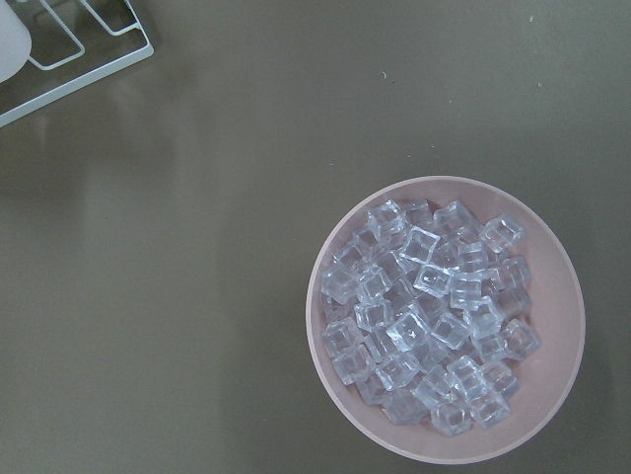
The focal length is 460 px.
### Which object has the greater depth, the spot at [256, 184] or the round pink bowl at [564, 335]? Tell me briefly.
It's the spot at [256, 184].

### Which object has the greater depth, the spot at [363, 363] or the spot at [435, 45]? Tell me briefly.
It's the spot at [435, 45].

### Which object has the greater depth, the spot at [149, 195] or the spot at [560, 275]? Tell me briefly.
It's the spot at [149, 195].

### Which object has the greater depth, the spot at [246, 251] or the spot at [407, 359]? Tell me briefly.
It's the spot at [246, 251].

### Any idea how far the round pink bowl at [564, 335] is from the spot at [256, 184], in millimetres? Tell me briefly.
283 mm

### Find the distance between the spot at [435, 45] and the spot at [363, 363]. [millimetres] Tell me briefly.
Looks like 318 mm.

